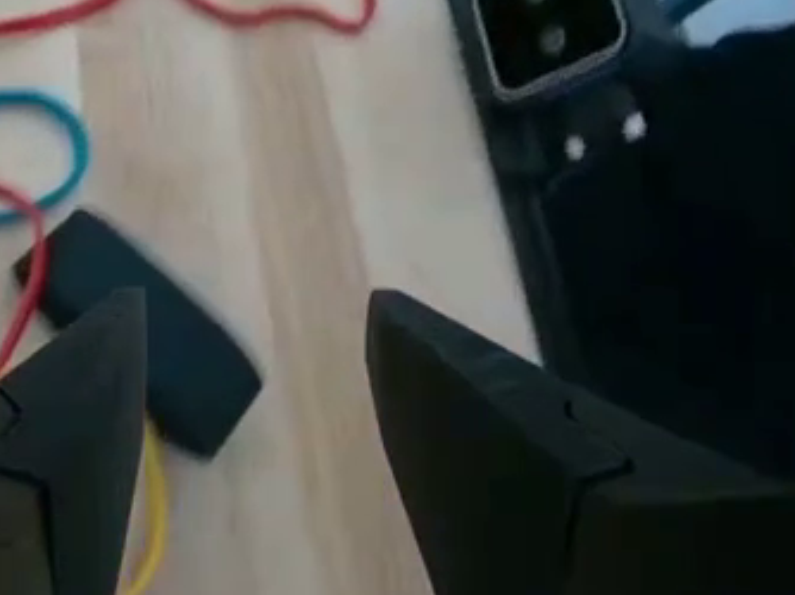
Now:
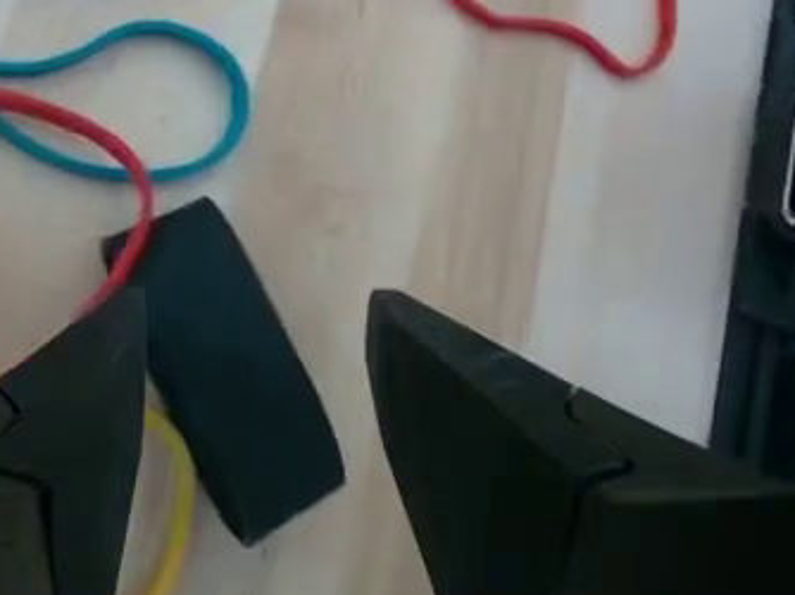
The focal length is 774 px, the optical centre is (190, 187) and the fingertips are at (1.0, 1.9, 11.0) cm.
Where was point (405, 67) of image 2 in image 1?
[191, 70]
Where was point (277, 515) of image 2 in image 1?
[225, 425]
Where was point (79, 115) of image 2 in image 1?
out of view
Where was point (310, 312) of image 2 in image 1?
[193, 270]
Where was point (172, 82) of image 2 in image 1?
[20, 133]
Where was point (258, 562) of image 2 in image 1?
[224, 483]
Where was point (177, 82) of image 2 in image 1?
[24, 131]
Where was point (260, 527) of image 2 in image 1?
[215, 444]
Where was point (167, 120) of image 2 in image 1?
[28, 161]
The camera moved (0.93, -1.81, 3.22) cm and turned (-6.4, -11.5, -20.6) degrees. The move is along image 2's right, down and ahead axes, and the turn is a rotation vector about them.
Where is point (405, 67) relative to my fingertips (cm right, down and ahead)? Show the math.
Same point in image 1: (191, 70)
Lens distortion: small
Without the rotation = (191, 70) rotated by (6.4, 11.5, 20.6) degrees = (407, 14)
Shift in y = 14 − 67 = -53 px
Pixels from centre = 14 − 187 = -173 px
Depth = (focal length × move down − pixels from centre × move ahead) ÷ shift = (774 × (-1.81) − (-173) × 3.22) ÷ (-53) = (-1400.94 − (-557.06)) ÷ (-53) = -843.88 ÷ (-53) = 15.9 cm
Right of the camera = (x − centre x) × depth ÷ focal length = (405 − 190) × 15.9 ÷ 774 = 4.4 cm
Down from the camera = (y − centre y) × depth ÷ focal length = (67 − 187) × 15.9 ÷ 774 = -2.5 cm
From the fingertips = (right, down, depth) − fingertips = (4.4, -2.5, 15.9) − (1.0, 1.9, 11.0) = (3.4, -4.4, 4.9) cm
If I closed now, would that point be between the fingertips? no
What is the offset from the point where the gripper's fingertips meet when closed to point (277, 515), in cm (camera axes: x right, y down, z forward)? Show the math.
Same point in image 1: (225, 425)
Lens distortion: small
Without the rotation = (225, 425) rotated by (6.4, 11.5, 20.6) degrees = (306, 363)
Shift in y = 363 − 515 = -152 px
Pixels from centre = 363 − 187 = 176 px
Depth = (focal length × move down − pixels from centre × move ahead) ÷ shift = (774 × (-1.81) − 176 × 3.22) ÷ (-152) = (-1400.94 − 566.72) ÷ (-152) = -1967.66 ÷ (-152) = 12.9 cm
Right of the camera = (x − centre x) × depth ÷ focal length = (277 − 190) × 12.9 ÷ 774 = 1.4 cm
Down from the camera = (y − centre y) × depth ÷ focal length = (515 − 187) × 12.9 ÷ 774 = 5.5 cm
From the fingertips = (right, down, depth) − fingertips = (1.4, 5.5, 12.9) − (1.0, 1.9, 11.0) = (0.4, 3.6, 1.9) cm
If I closed now, would that point be between the fingertips? no
